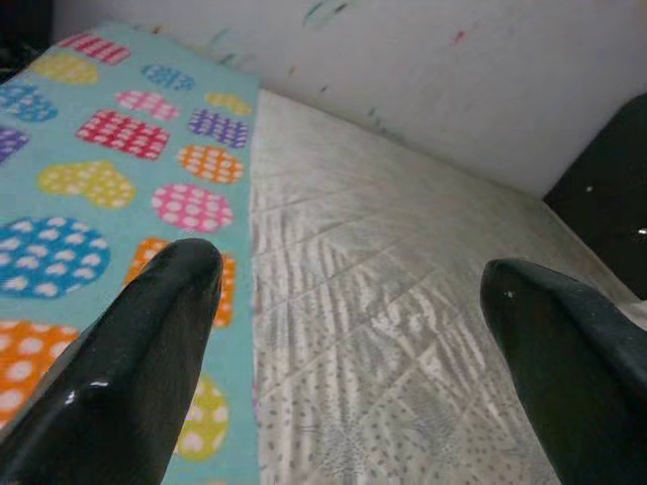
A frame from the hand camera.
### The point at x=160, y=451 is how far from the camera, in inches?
Seen from the camera, the point at x=160, y=451 lies at a depth of 2.8 inches.

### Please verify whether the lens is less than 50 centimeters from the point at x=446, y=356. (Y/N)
N

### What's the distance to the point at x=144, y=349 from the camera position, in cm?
The point at x=144, y=349 appears at a camera distance of 6.2 centimeters.

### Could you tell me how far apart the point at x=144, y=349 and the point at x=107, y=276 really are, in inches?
Measured in 3D, the distance from the point at x=144, y=349 to the point at x=107, y=276 is 19.3 inches.

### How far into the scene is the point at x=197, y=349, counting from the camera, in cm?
In this image, the depth of the point at x=197, y=349 is roughly 8.5 centimeters.

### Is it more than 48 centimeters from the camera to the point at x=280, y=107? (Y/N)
Y

